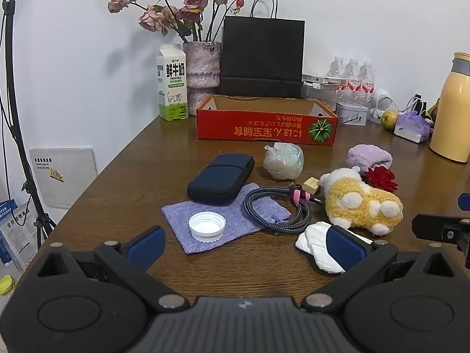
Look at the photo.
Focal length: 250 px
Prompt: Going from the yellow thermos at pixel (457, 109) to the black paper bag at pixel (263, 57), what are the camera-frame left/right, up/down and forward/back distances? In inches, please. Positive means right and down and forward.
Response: [-21, -7, +9]

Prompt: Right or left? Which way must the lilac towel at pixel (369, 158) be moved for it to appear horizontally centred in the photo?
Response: left

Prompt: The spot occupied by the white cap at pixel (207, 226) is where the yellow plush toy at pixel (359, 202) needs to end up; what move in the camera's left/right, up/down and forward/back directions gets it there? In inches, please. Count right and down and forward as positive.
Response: [-7, +1, +0]

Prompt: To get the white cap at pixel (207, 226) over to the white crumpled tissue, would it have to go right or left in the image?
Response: right

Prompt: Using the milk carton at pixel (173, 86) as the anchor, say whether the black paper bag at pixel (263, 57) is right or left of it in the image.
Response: right

